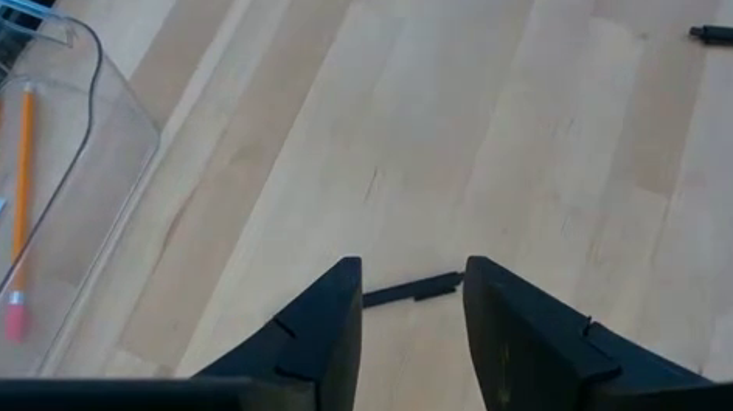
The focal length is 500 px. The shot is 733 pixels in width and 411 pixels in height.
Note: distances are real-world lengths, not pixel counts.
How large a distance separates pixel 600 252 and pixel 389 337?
6.34 inches

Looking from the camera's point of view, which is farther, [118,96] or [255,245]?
[118,96]

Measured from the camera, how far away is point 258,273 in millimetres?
359

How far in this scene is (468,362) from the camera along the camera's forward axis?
0.338m

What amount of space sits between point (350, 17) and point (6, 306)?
0.339 m

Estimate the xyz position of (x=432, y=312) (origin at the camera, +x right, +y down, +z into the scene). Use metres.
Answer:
(0.045, 0.074, 0.348)

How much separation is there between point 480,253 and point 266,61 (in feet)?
0.744

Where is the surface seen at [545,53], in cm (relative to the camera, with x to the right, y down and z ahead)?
(14.3, -12.2, 39.9)

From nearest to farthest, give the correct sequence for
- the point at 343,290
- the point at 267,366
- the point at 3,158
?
the point at 267,366
the point at 343,290
the point at 3,158

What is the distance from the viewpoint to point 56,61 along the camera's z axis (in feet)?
1.351

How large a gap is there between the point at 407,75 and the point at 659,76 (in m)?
0.197

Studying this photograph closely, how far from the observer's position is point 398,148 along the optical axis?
0.382 metres

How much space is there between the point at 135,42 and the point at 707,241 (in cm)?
46.7

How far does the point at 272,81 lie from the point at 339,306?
347mm

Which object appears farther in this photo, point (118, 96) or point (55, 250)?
point (118, 96)

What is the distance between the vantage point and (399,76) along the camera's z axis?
1.306 feet

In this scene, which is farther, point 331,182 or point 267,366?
point 331,182

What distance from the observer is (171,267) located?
0.363 meters

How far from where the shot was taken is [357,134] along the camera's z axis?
1.266 ft

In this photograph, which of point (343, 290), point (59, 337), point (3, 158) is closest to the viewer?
point (343, 290)

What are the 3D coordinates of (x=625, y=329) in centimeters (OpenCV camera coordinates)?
(17.6, 8.4, 34.0)

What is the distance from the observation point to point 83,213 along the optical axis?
37.6 centimetres

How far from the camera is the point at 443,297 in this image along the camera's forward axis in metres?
0.350
